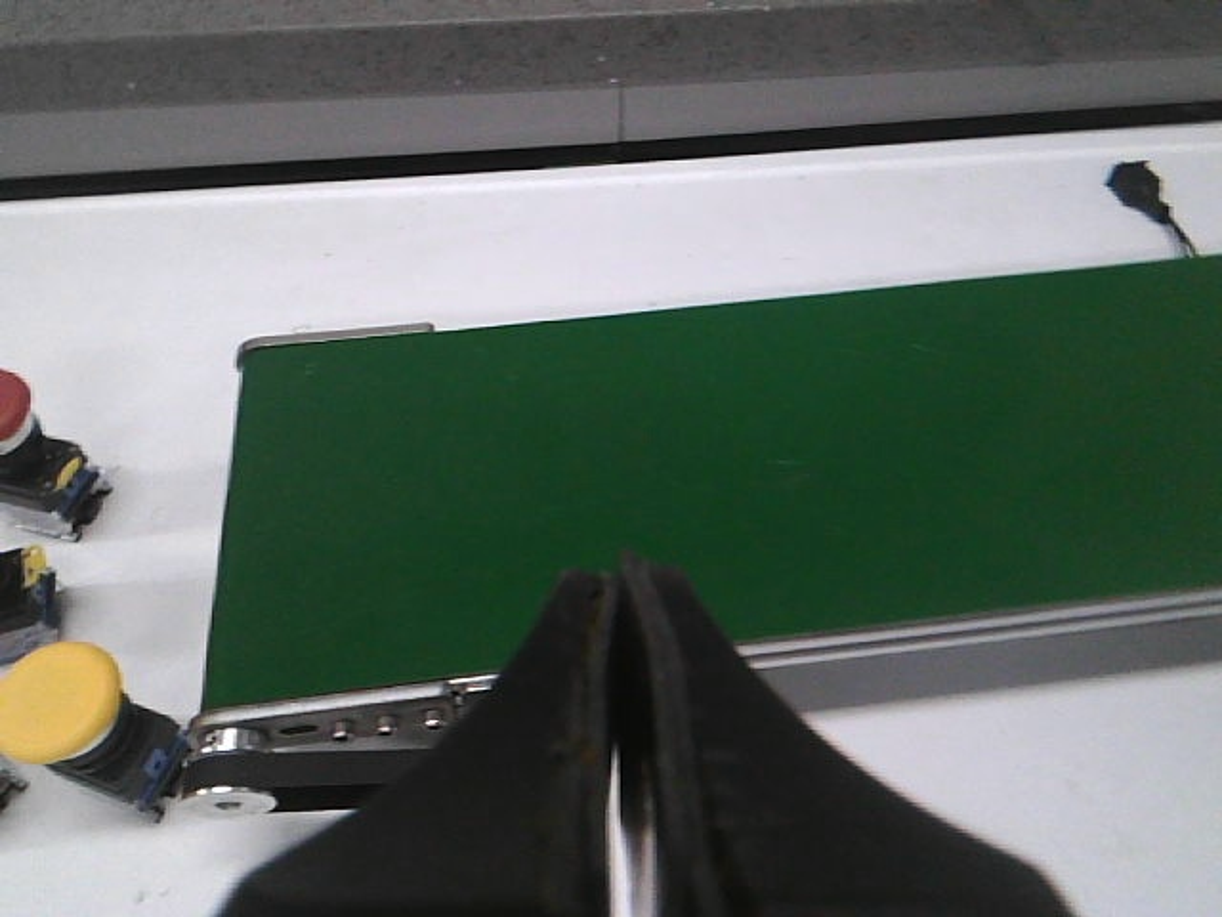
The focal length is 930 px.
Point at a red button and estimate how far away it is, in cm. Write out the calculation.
Pixel: (14, 392)
Edges: (15, 375), (15, 434)
Size in the image = 434 - 375 = 59 px
Real size ≈ 2.3 cm
Depth = focal length * real size / size in the image = 930 * 2.3 / 59 = 36.3 cm
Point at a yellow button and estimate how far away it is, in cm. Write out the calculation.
Pixel: (62, 696)
Edges: (61, 642), (61, 759)
Size in the image = 759 - 642 = 117 px
Real size ≈ 3.6 cm
Depth = focal length * real size / size in the image = 930 * 3.6 / 117 = 28.6 cm
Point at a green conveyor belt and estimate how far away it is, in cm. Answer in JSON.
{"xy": [909, 453], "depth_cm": 35.2}
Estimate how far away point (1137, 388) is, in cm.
37.2
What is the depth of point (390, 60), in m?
0.486
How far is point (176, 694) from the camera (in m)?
0.361
